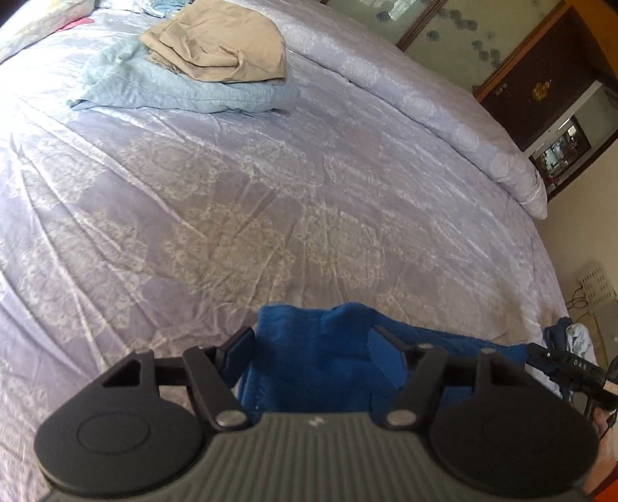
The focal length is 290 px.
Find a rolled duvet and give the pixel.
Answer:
(444, 116)

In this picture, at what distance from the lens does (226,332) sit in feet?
0.584

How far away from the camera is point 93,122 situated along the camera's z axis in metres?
0.198

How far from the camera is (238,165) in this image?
0.266 meters

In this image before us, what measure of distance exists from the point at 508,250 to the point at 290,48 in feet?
2.376

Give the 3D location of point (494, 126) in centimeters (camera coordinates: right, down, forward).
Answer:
(76.0, -59.7, 94.6)

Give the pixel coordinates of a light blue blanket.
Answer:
(182, 89)

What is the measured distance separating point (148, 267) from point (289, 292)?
0.107 metres

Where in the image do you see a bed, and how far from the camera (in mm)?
(270, 193), 268 mm

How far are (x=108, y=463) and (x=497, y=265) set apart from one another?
59.4 cm

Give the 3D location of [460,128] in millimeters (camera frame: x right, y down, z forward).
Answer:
(419, -401, 692)

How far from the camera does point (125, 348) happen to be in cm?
13.7

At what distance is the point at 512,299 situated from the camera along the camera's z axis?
448mm

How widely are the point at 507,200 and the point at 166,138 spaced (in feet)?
3.219

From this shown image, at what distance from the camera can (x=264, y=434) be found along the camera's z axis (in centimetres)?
5.5

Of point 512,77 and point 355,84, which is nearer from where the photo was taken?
point 355,84

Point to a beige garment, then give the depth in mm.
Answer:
[220, 46], 263 mm

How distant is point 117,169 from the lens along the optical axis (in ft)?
0.633

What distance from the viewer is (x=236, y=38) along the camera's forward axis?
0.916 ft

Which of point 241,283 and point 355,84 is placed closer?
point 241,283

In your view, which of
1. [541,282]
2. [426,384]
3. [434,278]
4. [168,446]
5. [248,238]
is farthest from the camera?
[541,282]
